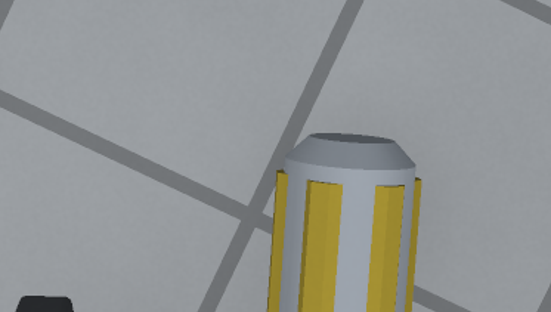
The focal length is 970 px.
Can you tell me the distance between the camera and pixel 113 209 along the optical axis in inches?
5.62

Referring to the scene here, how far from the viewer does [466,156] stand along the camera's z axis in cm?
13.9

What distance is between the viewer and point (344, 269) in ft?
0.404

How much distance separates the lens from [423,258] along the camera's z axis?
5.55 inches

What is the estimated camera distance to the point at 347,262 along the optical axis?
4.84 inches

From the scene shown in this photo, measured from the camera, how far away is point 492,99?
5.42 inches

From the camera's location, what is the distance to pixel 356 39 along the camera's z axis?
13.8 centimetres

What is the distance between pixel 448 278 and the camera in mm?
141
